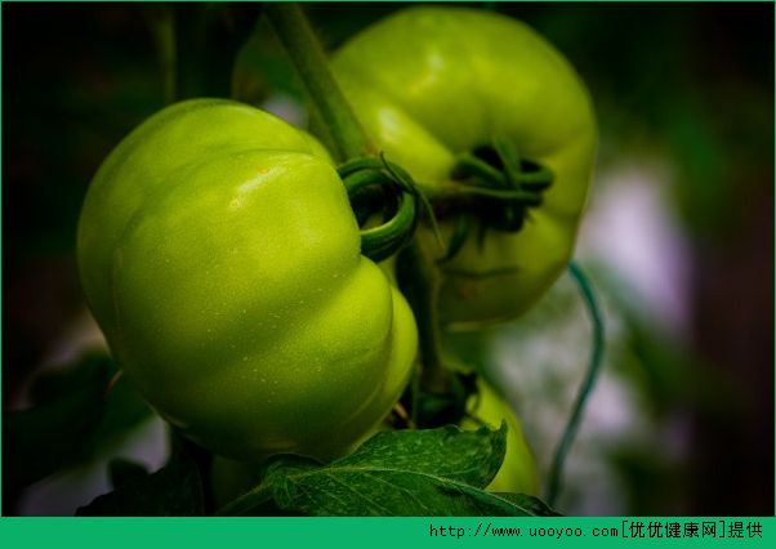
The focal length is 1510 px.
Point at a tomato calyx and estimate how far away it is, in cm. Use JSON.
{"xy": [494, 191], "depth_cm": 38.5}
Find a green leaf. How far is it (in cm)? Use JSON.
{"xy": [393, 478], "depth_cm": 33.1}
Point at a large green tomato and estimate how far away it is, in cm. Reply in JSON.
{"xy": [242, 285], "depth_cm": 32.2}
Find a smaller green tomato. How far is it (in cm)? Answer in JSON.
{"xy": [516, 442], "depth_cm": 40.3}
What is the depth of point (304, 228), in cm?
32.5
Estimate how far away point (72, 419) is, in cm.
39.0
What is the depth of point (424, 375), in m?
0.388
